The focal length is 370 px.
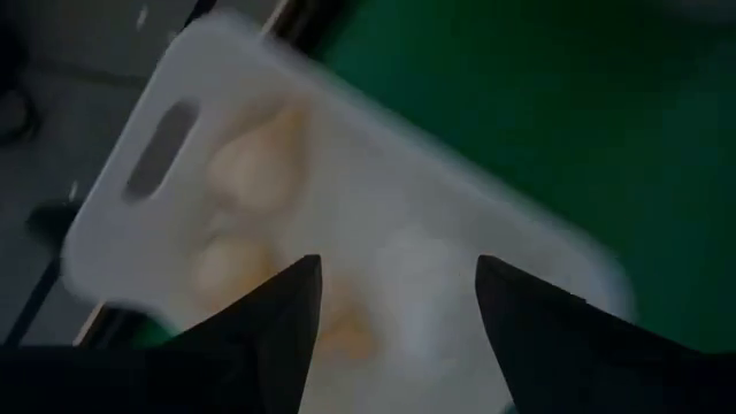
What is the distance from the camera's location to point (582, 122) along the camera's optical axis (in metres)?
0.18

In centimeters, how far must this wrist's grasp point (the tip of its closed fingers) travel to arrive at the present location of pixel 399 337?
10.3

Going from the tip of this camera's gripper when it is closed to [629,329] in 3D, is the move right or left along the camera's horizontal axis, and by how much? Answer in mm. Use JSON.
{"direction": "right", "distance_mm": 35}

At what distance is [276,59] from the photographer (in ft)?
0.50

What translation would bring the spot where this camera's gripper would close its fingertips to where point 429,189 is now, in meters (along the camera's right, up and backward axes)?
(0.021, 0.030, -0.088)

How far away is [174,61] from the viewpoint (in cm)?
15.6

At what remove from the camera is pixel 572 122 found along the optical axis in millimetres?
183

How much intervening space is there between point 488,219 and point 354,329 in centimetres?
9.3

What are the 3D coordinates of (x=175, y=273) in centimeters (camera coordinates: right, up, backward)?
(-9.6, -3.1, -18.2)

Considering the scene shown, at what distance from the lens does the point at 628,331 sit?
6.4cm

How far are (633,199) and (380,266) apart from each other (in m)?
0.13

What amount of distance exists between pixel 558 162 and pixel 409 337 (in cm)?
11.7

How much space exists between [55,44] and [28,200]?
0.64 metres

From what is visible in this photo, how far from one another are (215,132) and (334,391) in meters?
0.15

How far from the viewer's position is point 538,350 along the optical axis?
75 mm

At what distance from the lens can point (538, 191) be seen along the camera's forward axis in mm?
186

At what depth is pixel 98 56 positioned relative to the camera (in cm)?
140.4

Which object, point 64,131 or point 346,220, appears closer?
point 346,220

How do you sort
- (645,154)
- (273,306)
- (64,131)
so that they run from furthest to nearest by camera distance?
(64,131) > (645,154) > (273,306)

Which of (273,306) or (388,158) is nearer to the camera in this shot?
(273,306)

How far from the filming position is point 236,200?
0.21m

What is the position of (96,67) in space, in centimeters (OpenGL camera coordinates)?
(-104.8, 54.7, -140.6)

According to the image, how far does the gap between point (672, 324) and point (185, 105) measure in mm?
245

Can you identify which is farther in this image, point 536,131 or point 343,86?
point 343,86

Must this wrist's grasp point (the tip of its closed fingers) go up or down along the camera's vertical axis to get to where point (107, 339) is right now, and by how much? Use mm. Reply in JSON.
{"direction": "down", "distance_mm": 66}

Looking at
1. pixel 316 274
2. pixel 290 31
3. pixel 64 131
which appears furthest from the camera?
pixel 64 131

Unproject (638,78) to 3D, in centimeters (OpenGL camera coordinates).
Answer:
(12.7, 6.3, -17.5)
